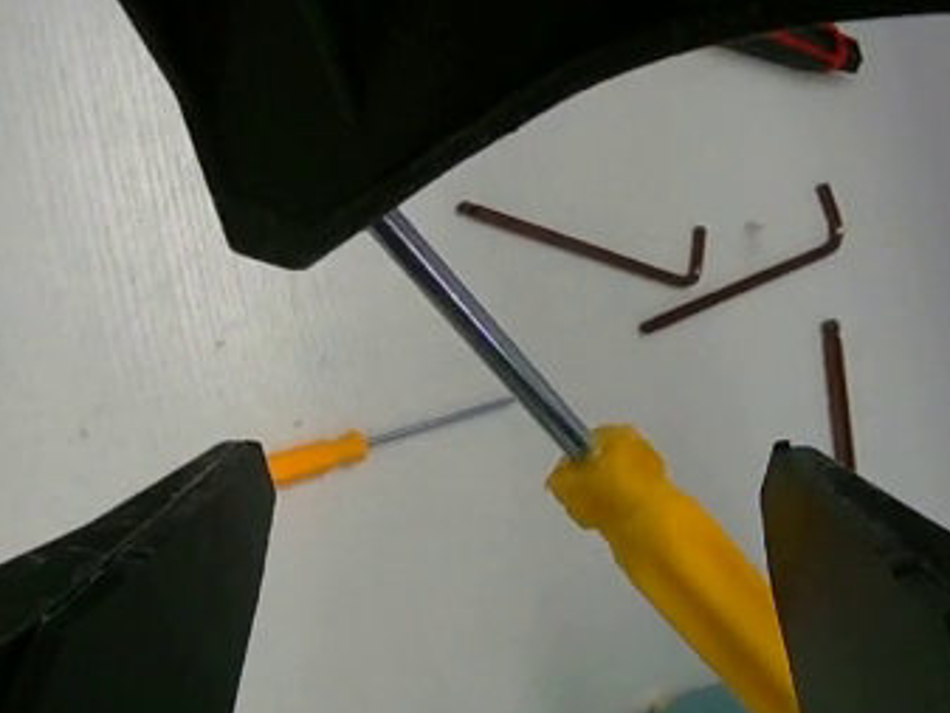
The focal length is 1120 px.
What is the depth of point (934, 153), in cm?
61.6
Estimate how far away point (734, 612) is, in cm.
16.6
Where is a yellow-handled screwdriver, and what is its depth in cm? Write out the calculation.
Position in the image: (677, 556)
Edges: (567, 509), (644, 442)
Size in pixels = sqrt((644 - 567)^2 + (509 - 442)^2) = 102 px
True size: about 1.5 cm
Distance = focal length * true size / size in pixels = 1120 * 1.5 / 102 = 16.5 cm
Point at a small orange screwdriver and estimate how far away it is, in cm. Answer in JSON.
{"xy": [314, 457], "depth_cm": 38.6}
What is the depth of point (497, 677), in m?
0.42
